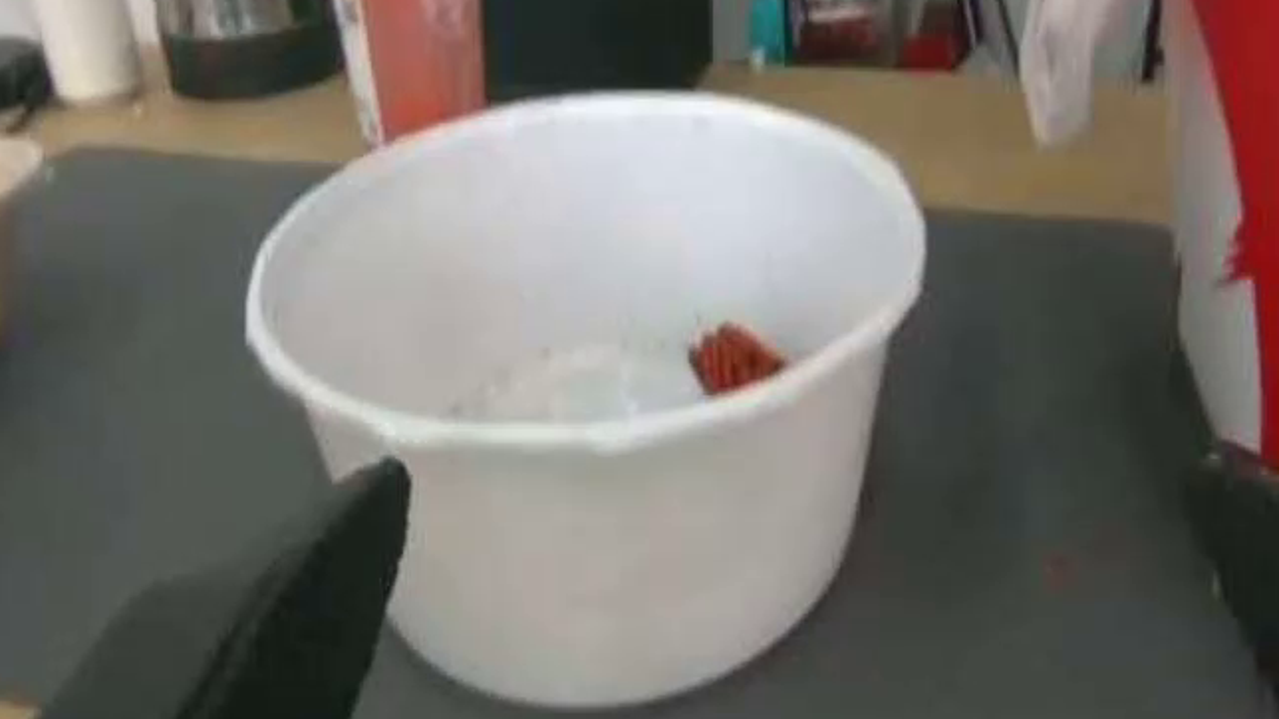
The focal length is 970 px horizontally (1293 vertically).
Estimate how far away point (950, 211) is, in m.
0.595
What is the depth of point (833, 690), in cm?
31.8
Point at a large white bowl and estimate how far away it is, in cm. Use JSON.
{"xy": [610, 561], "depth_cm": 27.3}
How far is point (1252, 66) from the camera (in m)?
0.268
